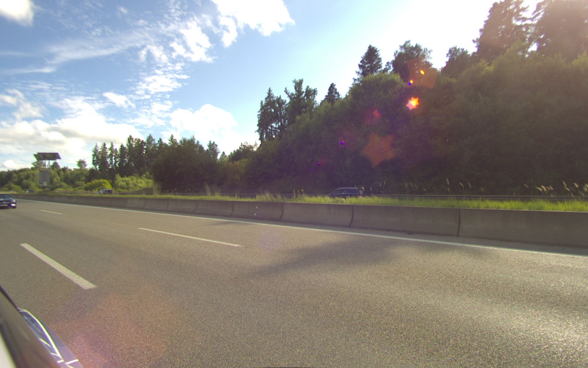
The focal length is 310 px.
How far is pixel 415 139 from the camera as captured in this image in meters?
29.2

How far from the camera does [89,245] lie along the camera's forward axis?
834 centimetres

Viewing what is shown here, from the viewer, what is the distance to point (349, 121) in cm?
3595

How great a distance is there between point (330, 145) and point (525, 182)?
18843 millimetres

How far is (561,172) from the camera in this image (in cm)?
2451

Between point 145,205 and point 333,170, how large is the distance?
23953 mm

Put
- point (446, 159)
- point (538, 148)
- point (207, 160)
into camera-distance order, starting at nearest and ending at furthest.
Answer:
point (538, 148) → point (446, 159) → point (207, 160)

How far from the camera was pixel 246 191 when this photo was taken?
50.5 meters

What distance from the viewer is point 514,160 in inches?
1036

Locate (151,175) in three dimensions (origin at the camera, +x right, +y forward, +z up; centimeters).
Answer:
(-3012, 6684, 152)

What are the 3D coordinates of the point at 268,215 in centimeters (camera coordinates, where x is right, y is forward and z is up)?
(-96, 1394, -142)

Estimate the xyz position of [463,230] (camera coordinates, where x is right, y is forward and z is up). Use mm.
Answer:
(4944, 8667, -1307)

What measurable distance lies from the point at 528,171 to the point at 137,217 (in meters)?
29.1

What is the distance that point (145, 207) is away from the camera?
73.7 feet

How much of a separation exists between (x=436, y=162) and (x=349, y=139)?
923 centimetres

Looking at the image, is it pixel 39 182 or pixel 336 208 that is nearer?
pixel 336 208

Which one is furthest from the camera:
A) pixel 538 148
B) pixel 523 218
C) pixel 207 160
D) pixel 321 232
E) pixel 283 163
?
pixel 207 160

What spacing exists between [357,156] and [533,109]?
56.4 feet

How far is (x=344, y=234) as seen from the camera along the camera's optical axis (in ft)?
31.1

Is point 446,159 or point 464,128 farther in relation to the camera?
point 446,159

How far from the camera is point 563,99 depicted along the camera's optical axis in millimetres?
23288

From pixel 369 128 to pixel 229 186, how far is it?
2813 cm
